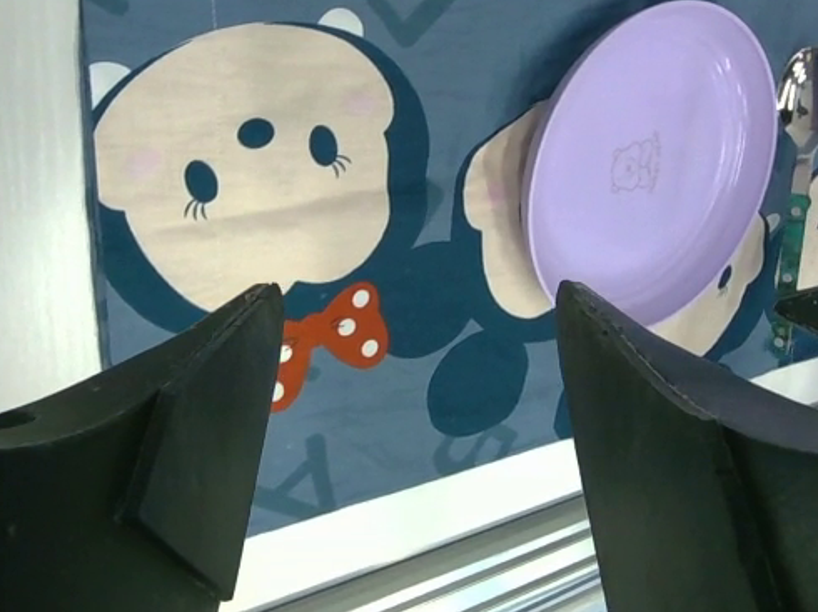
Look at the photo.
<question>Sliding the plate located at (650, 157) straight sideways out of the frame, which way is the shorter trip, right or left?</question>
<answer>right</answer>
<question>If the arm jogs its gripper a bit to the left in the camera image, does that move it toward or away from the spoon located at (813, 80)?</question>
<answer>away from</answer>
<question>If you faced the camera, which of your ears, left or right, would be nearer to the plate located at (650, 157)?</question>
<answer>left</answer>
